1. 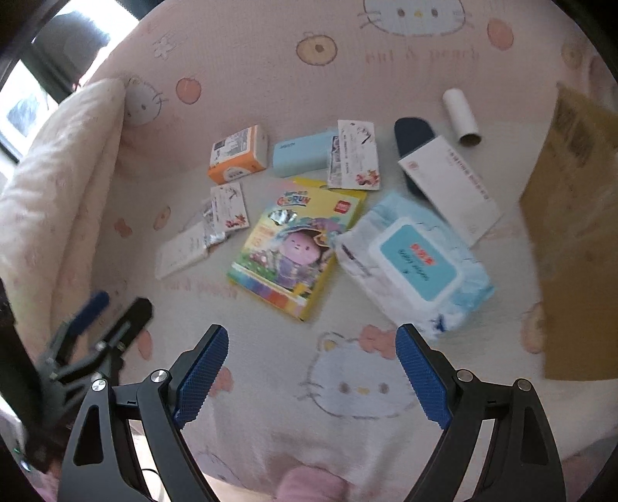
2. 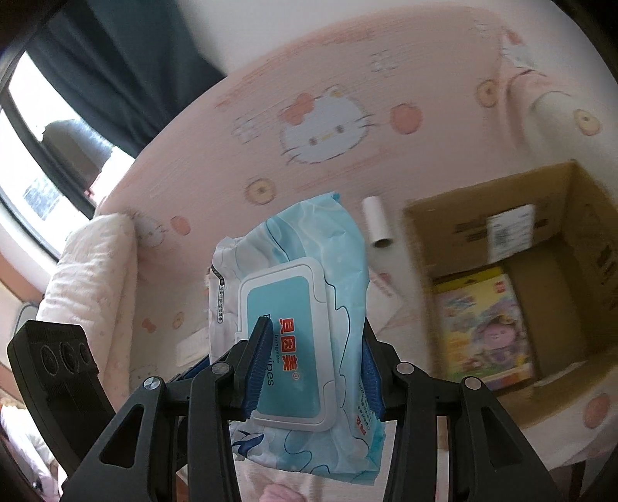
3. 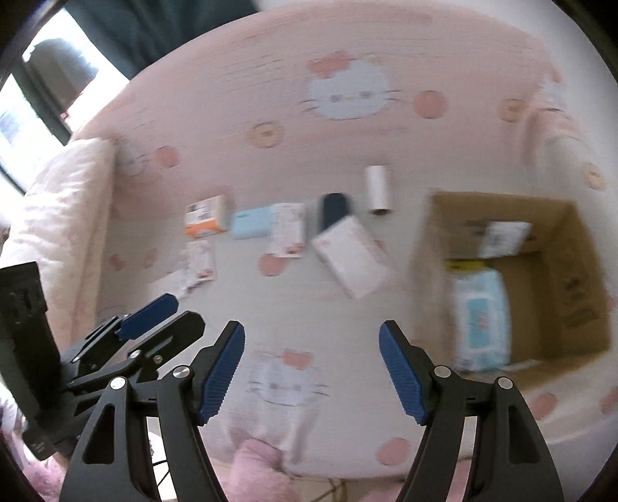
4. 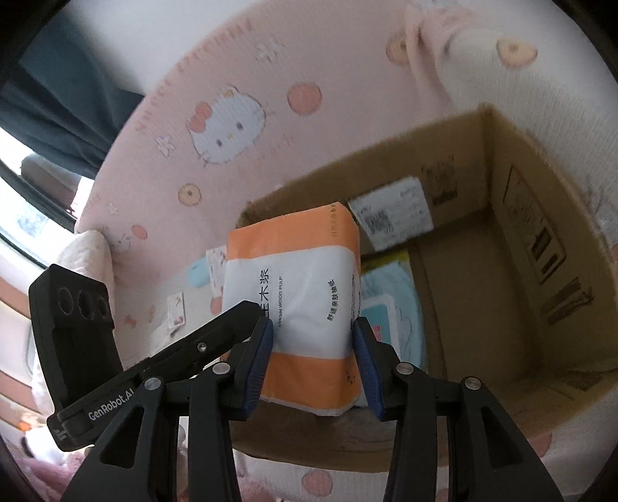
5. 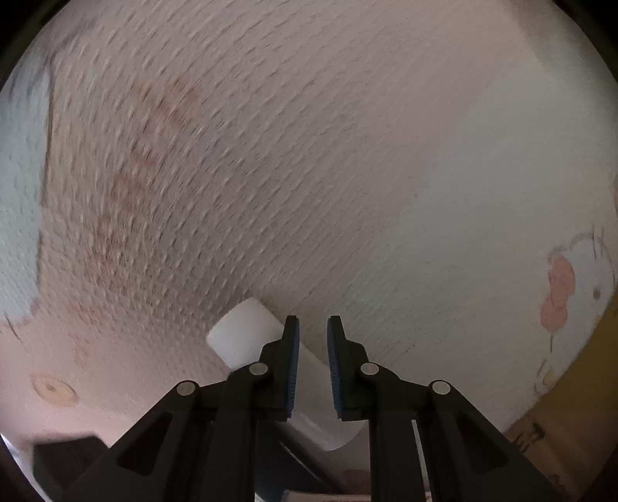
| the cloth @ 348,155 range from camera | 11.2 centimeters |
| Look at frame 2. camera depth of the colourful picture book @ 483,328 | 26.5 centimeters |
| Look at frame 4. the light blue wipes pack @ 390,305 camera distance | 24.7 centimeters |
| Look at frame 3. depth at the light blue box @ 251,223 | 50.6 centimeters |
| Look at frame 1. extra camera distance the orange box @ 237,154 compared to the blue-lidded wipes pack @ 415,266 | 15.3 centimeters |
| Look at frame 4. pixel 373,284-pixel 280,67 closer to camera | pixel 373,284 |
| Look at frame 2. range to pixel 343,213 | 12.8 centimeters |
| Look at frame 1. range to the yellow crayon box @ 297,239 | 30.6 centimeters |
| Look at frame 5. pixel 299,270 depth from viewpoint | 13.1 centimeters |
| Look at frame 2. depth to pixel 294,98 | 38.3 centimeters |
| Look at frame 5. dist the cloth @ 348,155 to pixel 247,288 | 9.1 centimeters |
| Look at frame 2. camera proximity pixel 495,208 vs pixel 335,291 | pixel 335,291 |
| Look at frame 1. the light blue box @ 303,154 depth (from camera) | 34.8 centimeters |
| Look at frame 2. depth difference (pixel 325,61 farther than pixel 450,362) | 6.2 centimeters |
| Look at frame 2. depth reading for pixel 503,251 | 25.8 centimeters |
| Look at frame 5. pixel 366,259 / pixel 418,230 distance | 3.8 centimeters |
